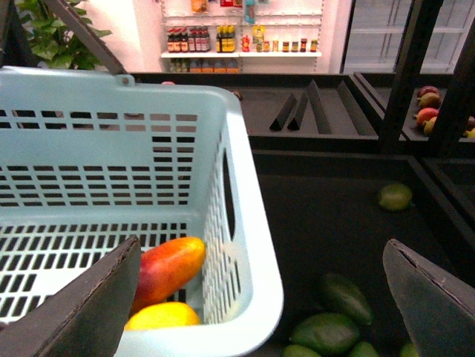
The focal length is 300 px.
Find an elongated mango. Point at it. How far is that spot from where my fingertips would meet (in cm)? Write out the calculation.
Where the fingertips would meet: pixel (260, 248), depth ≈ 10.0 cm
Elongated mango: pixel (171, 264), depth ≈ 31.3 cm
Ahead = object depth - fingertip depth = 31.3 - 10.0 = 21.3 cm
Right of the fingertips ≈ -7.8 cm
Down from the fingertips ≈ 6.5 cm
Total distance = √(ahead² + right² + down²) = √(21.3² + (-7.8)² + 6.5²) = 23.6 cm
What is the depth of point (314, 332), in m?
0.41
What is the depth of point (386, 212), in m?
0.73
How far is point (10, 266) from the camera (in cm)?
36.1
